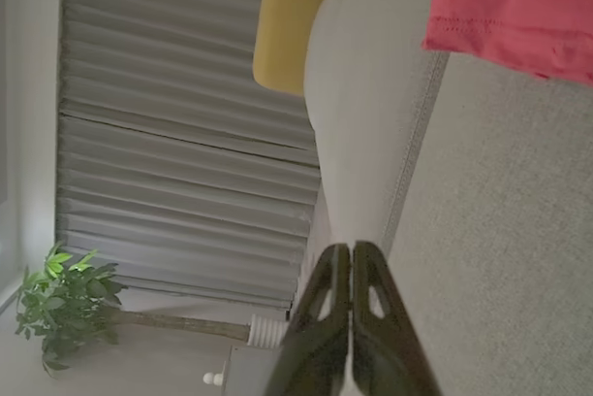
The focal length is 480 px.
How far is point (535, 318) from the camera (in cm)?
19.6
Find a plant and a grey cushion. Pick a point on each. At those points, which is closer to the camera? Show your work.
Plant: at (68, 309), depth ≈ 320.1 cm
Grey cushion: at (373, 78), depth ≈ 68.3 cm
Depths: 68.3 < 320.1
Closer to the camera: grey cushion
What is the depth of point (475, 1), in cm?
20.7
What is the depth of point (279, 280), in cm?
428.7
